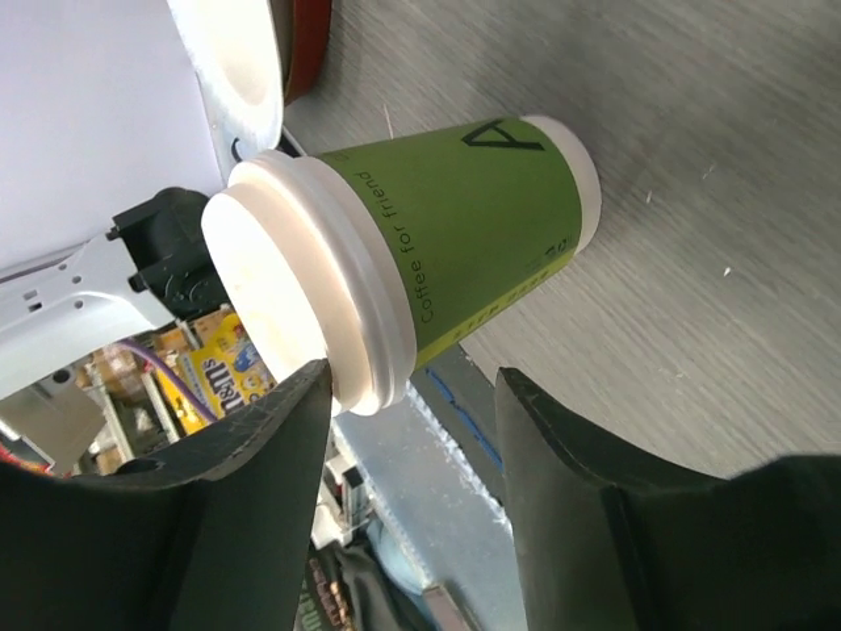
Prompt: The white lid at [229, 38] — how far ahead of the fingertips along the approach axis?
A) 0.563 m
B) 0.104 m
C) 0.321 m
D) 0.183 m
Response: C

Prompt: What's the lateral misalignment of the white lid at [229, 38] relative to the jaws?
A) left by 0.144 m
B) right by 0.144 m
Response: A

